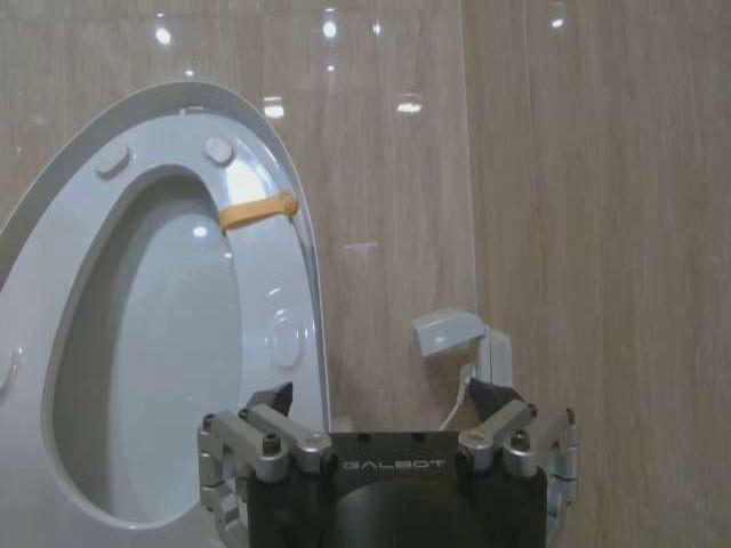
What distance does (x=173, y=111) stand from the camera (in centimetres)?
51.5

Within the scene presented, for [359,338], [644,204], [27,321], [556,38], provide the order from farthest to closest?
[359,338] → [556,38] → [27,321] → [644,204]

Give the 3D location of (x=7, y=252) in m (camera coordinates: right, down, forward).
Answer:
(-0.418, -0.023, 0.424)

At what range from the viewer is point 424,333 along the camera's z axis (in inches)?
25.14

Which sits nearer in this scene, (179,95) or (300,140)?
(179,95)

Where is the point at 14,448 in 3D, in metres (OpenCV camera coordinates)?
(-0.349, 0.125, 0.361)

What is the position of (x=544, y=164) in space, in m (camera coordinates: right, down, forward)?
(0.246, -0.121, 0.514)

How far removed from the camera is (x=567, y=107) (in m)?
0.454

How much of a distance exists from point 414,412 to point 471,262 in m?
0.255

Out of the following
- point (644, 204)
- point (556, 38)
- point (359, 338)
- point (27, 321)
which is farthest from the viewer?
point (359, 338)

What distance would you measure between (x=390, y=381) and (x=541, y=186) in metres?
0.386

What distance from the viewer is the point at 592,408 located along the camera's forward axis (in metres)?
0.433

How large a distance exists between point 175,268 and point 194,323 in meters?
0.061

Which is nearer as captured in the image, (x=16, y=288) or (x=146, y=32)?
(x=16, y=288)

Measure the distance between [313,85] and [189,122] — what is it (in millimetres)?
338

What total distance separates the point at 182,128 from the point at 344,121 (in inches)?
14.06

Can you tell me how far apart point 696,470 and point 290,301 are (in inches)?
15.06

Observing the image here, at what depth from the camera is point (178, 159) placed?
1.522 ft

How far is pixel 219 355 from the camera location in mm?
456

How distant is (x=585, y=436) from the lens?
0.447 metres

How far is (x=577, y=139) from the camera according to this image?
0.437 m

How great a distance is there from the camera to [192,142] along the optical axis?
472mm

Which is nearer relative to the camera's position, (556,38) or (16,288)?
(16,288)
